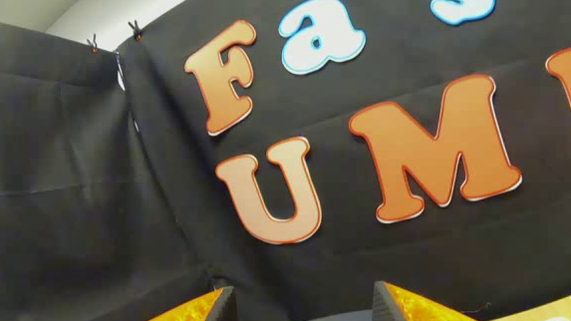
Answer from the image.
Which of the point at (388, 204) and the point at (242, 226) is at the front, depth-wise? The point at (388, 204)
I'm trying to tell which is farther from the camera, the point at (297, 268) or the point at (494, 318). The point at (297, 268)
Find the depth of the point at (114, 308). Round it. 0.66 meters
